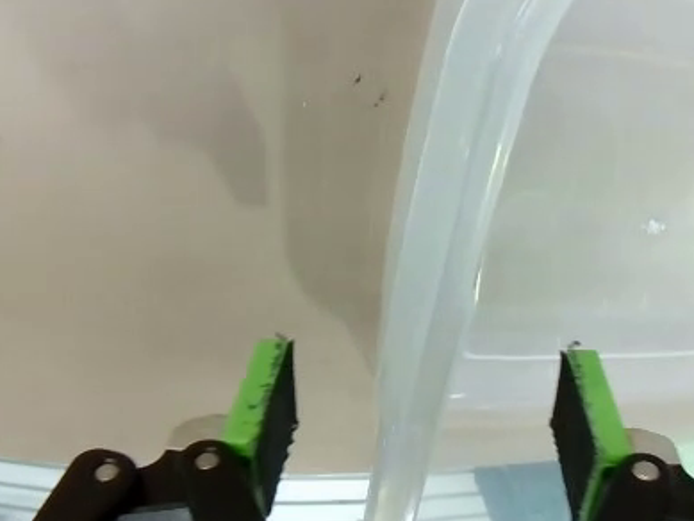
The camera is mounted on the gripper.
**Point x=13, y=509 or point x=311, y=218, which one's closer?**
point x=311, y=218

**what is distance of point x=102, y=250 to the camera
Report lengths in m.**
0.185

**Straight-line distance, point x=304, y=33 to point x=625, y=15? Report lengths in m.**
0.090

**From this vantage point, how far off is point x=625, y=15? Report lengths in m.**
0.162

**Would point x=325, y=473 be more than 0.1 m from the camera in this shot? Reply YES or NO.**
YES

**Compute the depth of point x=550, y=156 in camera coordinates. Report lengths in m.**
0.184

